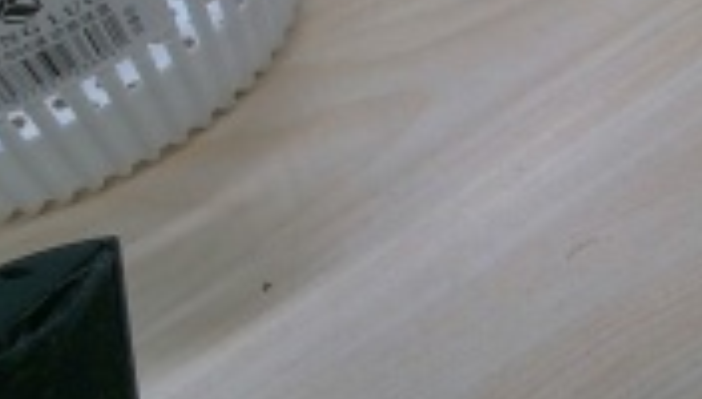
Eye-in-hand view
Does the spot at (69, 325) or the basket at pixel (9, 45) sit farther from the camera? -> basket at pixel (9, 45)
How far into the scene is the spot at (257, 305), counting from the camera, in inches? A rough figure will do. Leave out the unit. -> 8
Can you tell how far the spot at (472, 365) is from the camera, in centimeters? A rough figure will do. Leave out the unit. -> 19
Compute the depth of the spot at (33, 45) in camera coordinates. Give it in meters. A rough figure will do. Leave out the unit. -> 0.17
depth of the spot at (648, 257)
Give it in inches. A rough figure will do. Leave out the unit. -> 8
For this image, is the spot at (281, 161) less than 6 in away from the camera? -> No.
